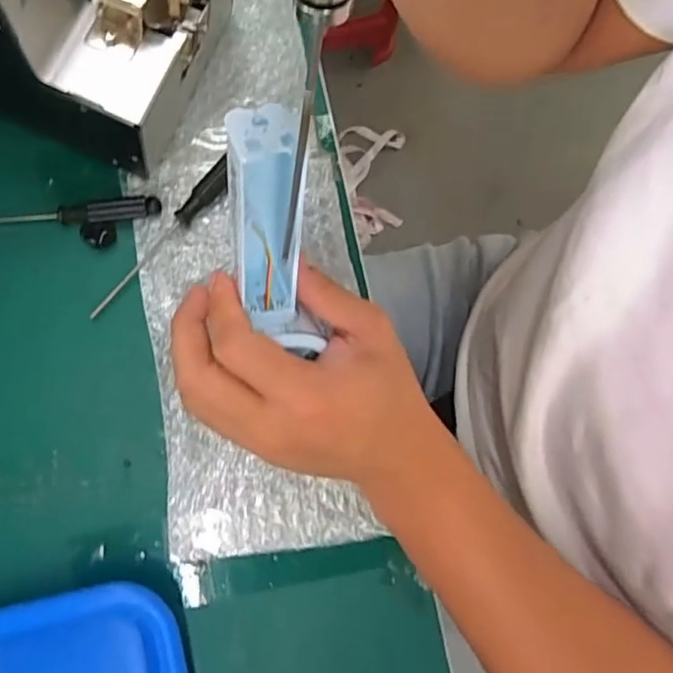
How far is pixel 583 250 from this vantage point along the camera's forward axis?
0.333 metres

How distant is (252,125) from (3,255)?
19.3 cm

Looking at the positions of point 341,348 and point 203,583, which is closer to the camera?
point 341,348

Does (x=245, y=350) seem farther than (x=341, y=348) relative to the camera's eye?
No

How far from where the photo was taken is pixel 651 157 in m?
0.297

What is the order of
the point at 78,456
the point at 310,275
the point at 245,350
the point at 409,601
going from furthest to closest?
the point at 409,601 → the point at 78,456 → the point at 310,275 → the point at 245,350

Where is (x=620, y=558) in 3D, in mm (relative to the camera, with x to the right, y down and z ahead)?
(138, 109, 355)

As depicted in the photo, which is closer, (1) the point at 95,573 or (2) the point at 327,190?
(1) the point at 95,573

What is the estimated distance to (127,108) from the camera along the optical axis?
24.8cm

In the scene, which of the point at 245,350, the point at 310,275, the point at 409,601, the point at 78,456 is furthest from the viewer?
the point at 409,601

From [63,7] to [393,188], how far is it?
90.8 cm

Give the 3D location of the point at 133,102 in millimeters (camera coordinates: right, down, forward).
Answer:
(-98, -112, 249)

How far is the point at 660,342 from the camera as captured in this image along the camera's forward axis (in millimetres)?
311

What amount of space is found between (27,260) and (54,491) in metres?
0.129

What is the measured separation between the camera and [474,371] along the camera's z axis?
0.457 m

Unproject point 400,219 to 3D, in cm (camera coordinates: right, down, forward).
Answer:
(10.8, -23.0, 113.2)

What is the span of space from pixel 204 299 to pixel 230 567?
0.147 meters

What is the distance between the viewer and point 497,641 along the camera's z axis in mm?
325

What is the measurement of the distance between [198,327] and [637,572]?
254 millimetres

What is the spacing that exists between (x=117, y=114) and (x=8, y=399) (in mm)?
169

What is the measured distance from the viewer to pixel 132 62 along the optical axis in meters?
0.250

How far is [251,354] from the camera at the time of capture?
0.249 meters

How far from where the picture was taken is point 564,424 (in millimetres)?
365
